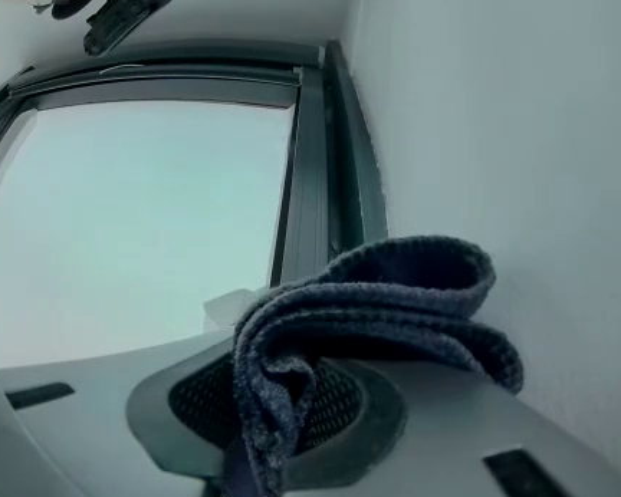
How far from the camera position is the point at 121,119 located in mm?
296

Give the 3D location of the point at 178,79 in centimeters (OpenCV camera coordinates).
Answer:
(-22.4, -29.6, 27.0)

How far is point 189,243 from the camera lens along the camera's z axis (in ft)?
0.90

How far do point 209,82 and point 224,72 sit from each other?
39mm

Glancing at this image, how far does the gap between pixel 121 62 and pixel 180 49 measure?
0.406 ft

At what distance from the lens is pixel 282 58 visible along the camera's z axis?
273 mm

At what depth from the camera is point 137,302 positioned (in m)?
0.24

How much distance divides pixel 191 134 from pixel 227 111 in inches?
3.34

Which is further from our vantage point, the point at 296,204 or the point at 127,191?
the point at 127,191

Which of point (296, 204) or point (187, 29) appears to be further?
point (187, 29)

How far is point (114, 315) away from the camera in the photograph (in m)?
0.22

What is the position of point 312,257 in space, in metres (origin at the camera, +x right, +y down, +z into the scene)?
(0.002, 0.007, 0.154)

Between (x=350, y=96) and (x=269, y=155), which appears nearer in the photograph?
(x=350, y=96)

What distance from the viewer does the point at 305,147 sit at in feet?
0.65

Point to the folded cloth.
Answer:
(374, 299)

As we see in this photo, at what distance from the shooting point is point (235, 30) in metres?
0.29

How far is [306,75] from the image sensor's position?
0.872 feet

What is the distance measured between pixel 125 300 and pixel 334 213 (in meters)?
0.29
